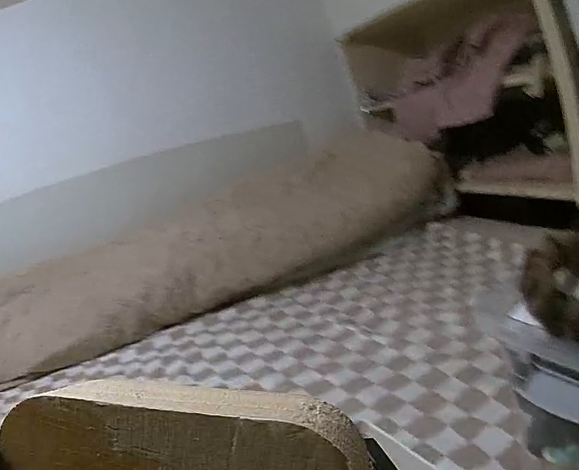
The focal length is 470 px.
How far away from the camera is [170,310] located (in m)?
0.982

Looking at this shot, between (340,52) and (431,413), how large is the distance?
50.83 inches

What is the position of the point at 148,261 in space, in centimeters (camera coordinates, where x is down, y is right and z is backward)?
(5.7, -31.2, -101.0)

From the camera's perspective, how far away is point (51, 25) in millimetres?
1134

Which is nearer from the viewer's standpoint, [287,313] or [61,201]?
[287,313]

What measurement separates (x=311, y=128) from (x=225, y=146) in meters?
0.298

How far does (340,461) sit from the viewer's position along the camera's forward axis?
0.078m

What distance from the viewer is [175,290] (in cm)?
98.4

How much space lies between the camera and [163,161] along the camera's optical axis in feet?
4.267

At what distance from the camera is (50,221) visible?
1.178 m

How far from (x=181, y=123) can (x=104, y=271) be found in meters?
0.525

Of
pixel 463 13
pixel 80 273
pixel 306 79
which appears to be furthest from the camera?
pixel 306 79

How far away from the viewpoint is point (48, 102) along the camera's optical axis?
1.155 m

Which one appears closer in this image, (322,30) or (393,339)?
(393,339)

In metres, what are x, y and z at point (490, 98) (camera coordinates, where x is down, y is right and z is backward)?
(-0.335, 0.491, -1.022)

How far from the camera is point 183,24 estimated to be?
129.7cm

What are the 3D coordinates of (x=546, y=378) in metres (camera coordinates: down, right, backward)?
(0.091, 0.193, -0.295)

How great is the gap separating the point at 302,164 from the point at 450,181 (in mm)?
423

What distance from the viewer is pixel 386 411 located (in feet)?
1.826

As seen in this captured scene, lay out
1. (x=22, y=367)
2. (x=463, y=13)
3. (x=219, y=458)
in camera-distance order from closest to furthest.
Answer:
(x=219, y=458) → (x=22, y=367) → (x=463, y=13)

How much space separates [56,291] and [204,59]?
2.631 feet

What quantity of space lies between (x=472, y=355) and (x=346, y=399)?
0.197 meters

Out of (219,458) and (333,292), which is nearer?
(219,458)
